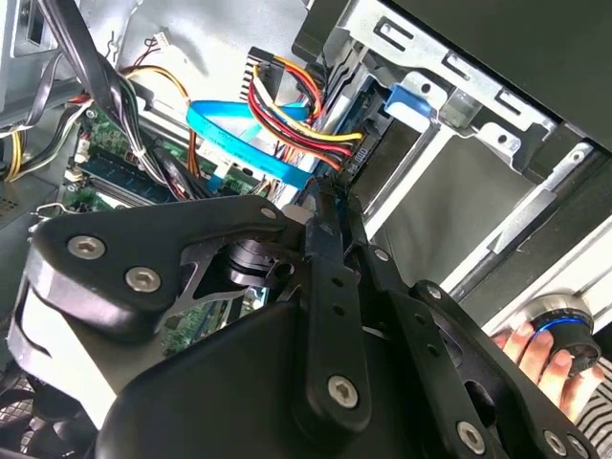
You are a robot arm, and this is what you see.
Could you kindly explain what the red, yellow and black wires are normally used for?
They normally carry electrical power to parts inside a computer.
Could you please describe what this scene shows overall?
A black mechanical gripper reaches into an open metal case that looks like the inside of a desktop computer. Green circuit boards, bundles of coloured wires and a bright blue ribbon-like cable are visible inside. At the right edge, a person's fingers can be seen holding a round object.
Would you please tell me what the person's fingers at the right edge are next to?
A round, dark and silver knob-like object
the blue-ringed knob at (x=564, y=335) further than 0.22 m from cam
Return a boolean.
true
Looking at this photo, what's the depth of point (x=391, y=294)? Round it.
It's roughly 0.10 m from the lens.
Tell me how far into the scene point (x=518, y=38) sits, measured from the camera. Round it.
Its depth is about 0.11 m.
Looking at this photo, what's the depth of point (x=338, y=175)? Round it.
Close to 0.16 m.
